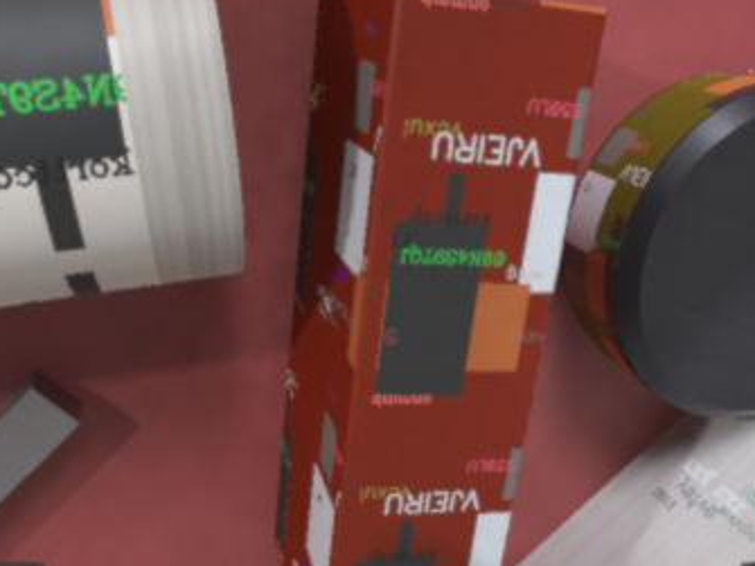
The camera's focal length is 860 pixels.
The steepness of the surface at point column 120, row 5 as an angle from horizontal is 32 deg.
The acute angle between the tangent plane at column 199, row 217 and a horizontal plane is 27 deg.
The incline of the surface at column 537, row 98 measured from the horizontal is 0 deg.
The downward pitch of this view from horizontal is 66 deg.
